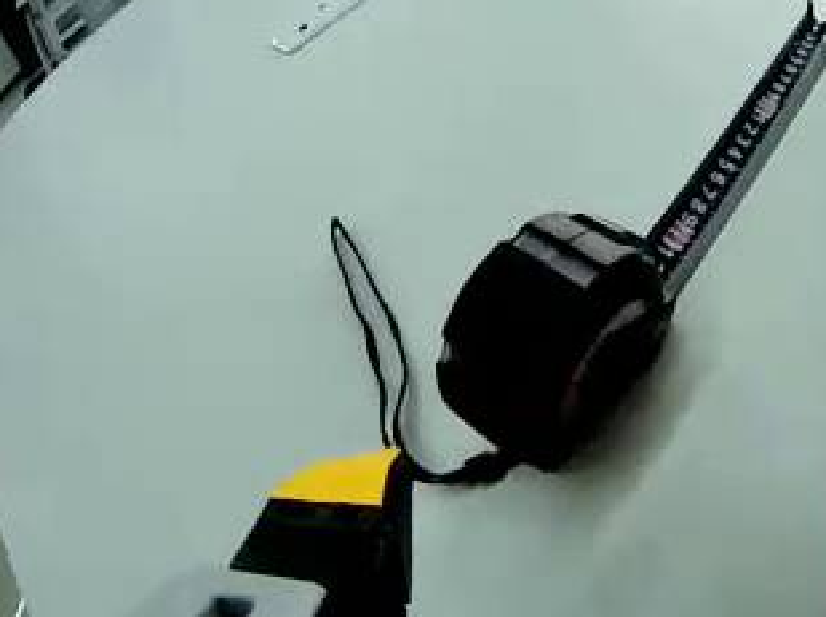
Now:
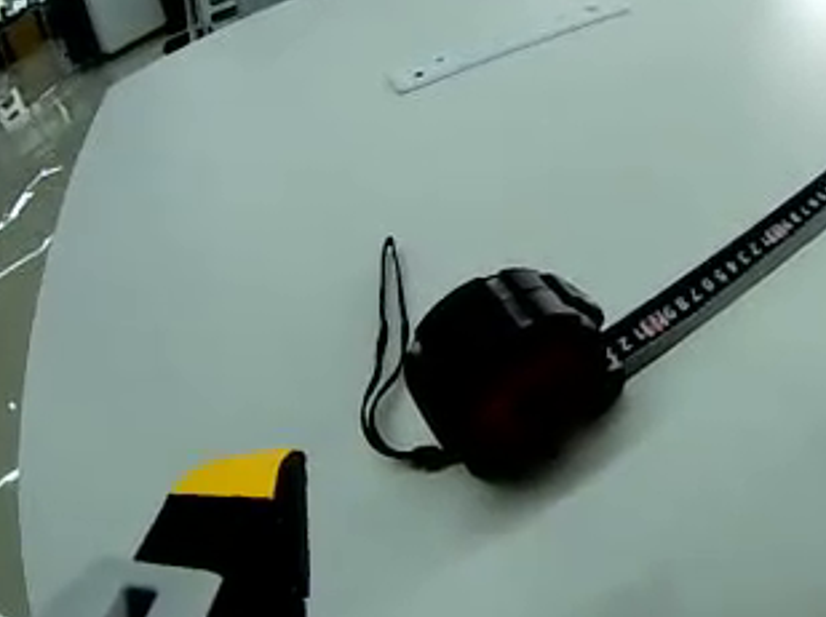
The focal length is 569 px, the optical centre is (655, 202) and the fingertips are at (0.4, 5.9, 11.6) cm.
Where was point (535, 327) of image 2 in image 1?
[600, 280]
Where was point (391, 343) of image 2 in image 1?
[383, 344]
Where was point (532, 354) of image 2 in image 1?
[603, 312]
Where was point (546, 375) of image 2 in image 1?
[616, 330]
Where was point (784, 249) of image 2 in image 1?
[779, 123]
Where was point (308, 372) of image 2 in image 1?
[297, 396]
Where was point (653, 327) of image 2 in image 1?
[678, 240]
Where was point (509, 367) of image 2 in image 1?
[583, 333]
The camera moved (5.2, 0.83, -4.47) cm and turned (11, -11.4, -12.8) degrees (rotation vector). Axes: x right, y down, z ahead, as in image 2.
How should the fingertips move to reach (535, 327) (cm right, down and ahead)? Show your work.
Match in image 1: (600, 280)
Lens distortion: small
Corrected for the turn = (600, 280) rotated by (-11, 11.4, 12.8) degrees = (684, 393)
Parallax in x = 684 - 535 = 149 px
Pixels from centre = 684 - 655 = 29 px
Depth = (focal length × move right - pixels from centre × move ahead) / parallax = (569 × 5.2 - 29 × (-4.47)) / 149 = (2958.8 - (-129.63)) / 149 = 3088.43 / 149 = 20.7 cm
Right of the camera ≈ -4.5 cm
Down from the camera ≈ 4.7 cm
From the fingertips = (right, down, depth) - fingertips = (-4.5, 4.7, 20.7) - (0.4, 5.9, 11.6) = (-4.9, -1.2, 9.1) cm
If I closed now, would that point be between the fingertips? no
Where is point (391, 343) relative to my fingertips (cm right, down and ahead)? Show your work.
Match in image 1: (383, 344)
Lens distortion: significant, but it mostly cancels in the depth
Corrected for the turn = (383, 344) rotated by (-11, 11.4, 12.8) degrees = (465, 398)
Parallax in x = 465 - 391 = 74 px
Pixels from centre = 465 - 655 = -190 px
Depth = (focal length × move right - pixels from centre × move ahead) / parallax = (569 × 5.2 - (-190) × (-4.47)) / 74 = (2958.8 - 849.3) / 74 = 2109.5 / 74 = 28.5 cm
Right of the camera ≈ -14.6 cm
Down from the camera ≈ 7.8 cm
From the fingertips = (right, down, depth) - fingertips = (-14.6, 7.8, 28.5) - (0.4, 5.9, 11.6) = (-15.0, 1.9, 16.9) cm
If I closed now, would that point be between the fingertips? no
